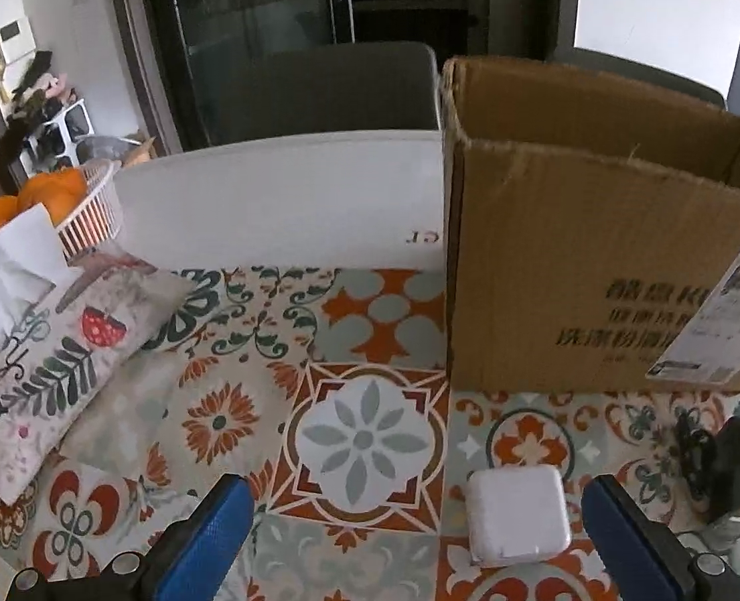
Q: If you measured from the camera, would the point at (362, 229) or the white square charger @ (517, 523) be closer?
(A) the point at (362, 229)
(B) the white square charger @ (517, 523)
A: (B) the white square charger @ (517, 523)
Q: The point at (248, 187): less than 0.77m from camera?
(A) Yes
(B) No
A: (A) Yes
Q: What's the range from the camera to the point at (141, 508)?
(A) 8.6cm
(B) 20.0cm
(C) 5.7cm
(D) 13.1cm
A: (B) 20.0cm
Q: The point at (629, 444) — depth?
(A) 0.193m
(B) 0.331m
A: (A) 0.193m
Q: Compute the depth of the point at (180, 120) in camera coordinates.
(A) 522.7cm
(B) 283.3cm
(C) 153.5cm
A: (C) 153.5cm
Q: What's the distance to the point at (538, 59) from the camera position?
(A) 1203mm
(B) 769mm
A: (A) 1203mm
